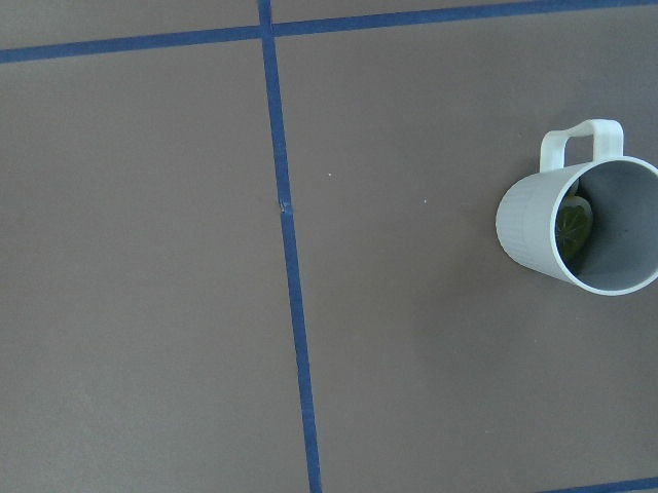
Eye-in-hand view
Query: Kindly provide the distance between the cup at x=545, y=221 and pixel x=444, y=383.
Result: 0.160 m.
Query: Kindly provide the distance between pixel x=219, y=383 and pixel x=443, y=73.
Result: 0.302 m.
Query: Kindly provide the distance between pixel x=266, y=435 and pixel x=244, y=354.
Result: 0.070 m.
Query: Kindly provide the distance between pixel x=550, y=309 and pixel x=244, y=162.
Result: 0.272 m.
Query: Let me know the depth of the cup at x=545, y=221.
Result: 0.303 m.
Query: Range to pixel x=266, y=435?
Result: 0.388 m.
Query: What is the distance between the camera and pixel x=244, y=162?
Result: 0.371 m.
